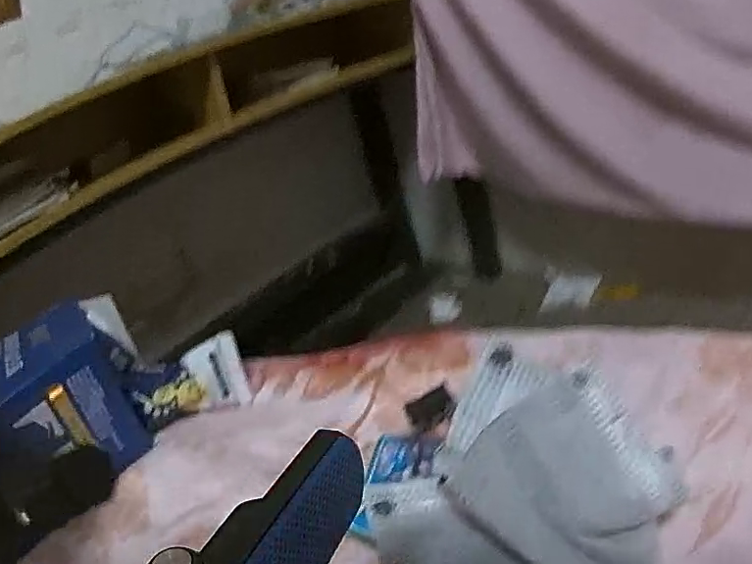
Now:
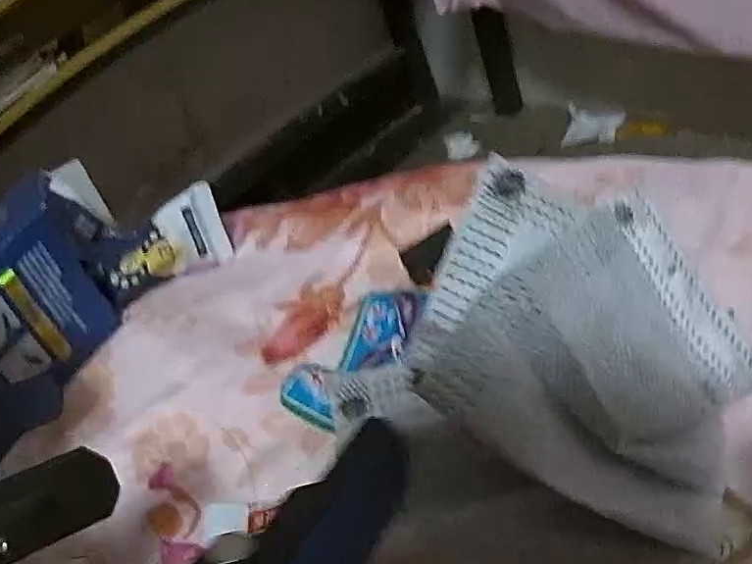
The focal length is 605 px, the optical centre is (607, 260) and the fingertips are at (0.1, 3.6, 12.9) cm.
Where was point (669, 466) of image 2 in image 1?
[611, 555]
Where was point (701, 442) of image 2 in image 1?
[640, 543]
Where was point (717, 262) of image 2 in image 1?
[658, 413]
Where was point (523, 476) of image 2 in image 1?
[511, 555]
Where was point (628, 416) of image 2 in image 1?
[586, 515]
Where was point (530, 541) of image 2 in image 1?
out of view
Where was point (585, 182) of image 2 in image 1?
[556, 352]
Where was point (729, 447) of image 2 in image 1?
[667, 552]
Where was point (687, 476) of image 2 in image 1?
out of view
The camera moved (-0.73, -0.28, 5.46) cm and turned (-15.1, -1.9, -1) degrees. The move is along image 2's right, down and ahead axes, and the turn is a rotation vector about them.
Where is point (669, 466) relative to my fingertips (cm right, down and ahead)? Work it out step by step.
Same point in image 1: (611, 555)
Lens distortion: too large to triangulate
Depth: about 12.1 cm
Right of the camera: about 1.3 cm
Down from the camera: about 4.3 cm
From the fingertips = (right, down, depth) - fingertips = (1.3, 4.3, 12.1) - (0.1, 3.6, 12.9) = (1.2, 0.7, -0.8) cm
Between the fingers? yes
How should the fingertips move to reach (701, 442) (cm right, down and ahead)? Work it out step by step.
Same point in image 1: (640, 543)
Lens distortion: too large to triangulate
Depth: about 12.9 cm
Right of the camera: about 2.1 cm
Down from the camera: about 4.1 cm
From the fingertips = (right, down, depth) - fingertips = (2.1, 4.1, 12.9) - (0.1, 3.6, 12.9) = (2.0, 0.5, 0.0) cm
Between the fingers? yes
